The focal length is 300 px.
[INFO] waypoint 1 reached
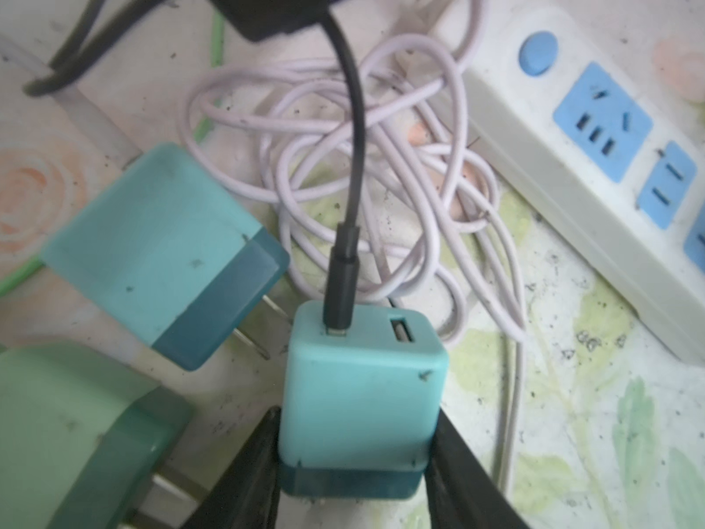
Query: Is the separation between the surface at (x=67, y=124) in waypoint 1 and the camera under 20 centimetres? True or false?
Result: true
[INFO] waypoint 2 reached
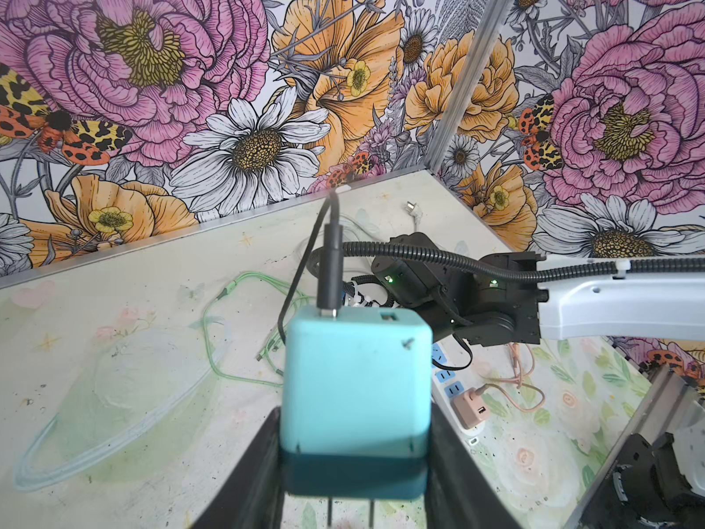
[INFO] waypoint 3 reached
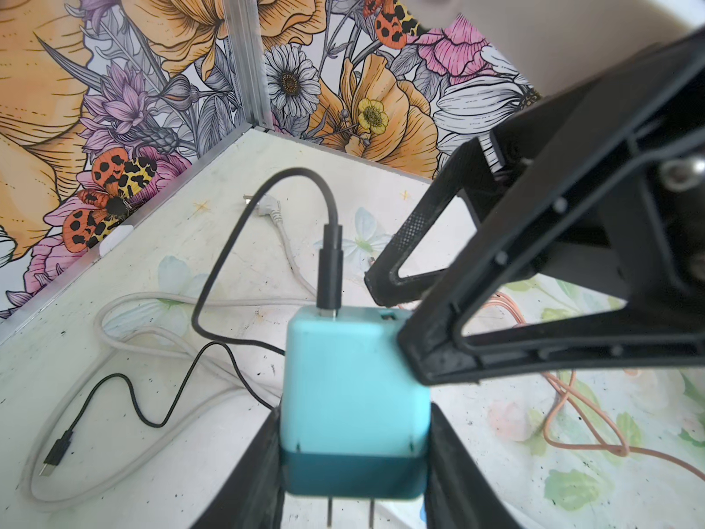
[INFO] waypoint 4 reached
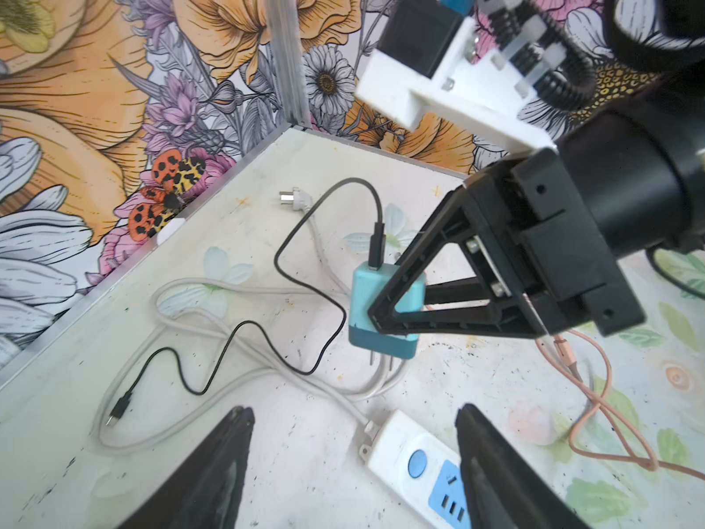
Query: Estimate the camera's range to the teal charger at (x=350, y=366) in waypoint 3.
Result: 7.9 centimetres
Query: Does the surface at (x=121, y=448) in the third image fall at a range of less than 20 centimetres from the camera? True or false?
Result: false
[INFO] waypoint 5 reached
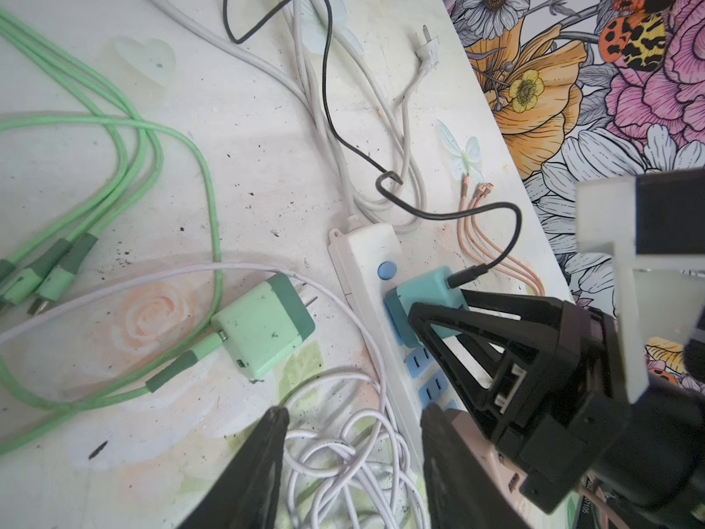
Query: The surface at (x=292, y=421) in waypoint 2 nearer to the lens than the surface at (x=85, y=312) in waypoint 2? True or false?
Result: true
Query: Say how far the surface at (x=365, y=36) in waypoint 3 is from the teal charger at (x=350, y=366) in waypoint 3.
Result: 51.5 centimetres
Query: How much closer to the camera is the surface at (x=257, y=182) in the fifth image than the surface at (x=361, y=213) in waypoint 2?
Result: 52.5 centimetres
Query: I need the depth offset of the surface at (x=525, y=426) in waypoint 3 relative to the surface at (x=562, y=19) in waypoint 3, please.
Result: 20.4 centimetres
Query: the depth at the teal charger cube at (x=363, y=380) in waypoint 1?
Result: 7.3 centimetres
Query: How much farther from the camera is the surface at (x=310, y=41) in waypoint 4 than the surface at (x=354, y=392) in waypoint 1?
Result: 45.2 centimetres
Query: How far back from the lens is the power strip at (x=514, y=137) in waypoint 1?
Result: 11.0 centimetres
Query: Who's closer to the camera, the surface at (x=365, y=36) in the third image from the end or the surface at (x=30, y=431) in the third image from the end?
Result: the surface at (x=30, y=431) in the third image from the end
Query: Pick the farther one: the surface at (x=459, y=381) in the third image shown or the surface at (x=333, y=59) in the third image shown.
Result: the surface at (x=333, y=59) in the third image shown
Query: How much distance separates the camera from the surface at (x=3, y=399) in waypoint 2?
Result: 39.6 centimetres
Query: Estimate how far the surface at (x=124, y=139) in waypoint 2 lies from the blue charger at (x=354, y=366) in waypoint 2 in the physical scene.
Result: 56.8 centimetres
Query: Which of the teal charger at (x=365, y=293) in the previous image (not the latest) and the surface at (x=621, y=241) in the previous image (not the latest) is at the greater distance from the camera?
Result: the teal charger at (x=365, y=293) in the previous image (not the latest)
